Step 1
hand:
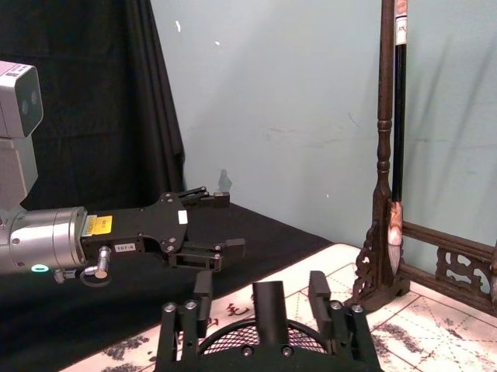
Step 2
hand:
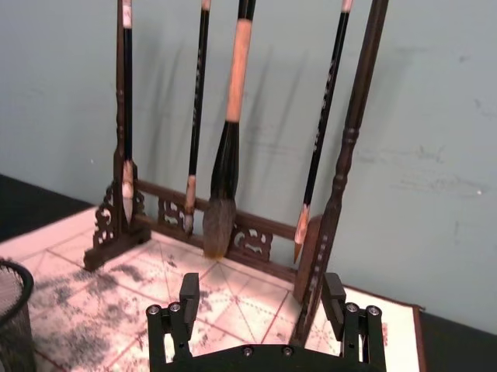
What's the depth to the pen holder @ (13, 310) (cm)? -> The pen holder @ (13, 310) sits about 17.3 centimeters away.
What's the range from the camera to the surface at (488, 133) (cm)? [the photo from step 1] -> Somewhere near 31.1 centimeters.
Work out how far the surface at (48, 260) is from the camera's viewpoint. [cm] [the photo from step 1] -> Somewhere near 26.6 centimeters.
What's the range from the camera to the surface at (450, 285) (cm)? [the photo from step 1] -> 27.2 centimeters or so.
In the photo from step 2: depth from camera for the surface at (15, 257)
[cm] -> Somewhere near 36.8 centimeters.
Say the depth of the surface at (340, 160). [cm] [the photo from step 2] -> I'd estimate 25.6 centimeters.
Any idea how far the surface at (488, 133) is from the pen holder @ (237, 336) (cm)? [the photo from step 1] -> Around 31.7 centimeters, point to point.
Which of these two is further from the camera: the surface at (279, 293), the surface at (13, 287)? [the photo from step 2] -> The farther one is the surface at (279, 293).
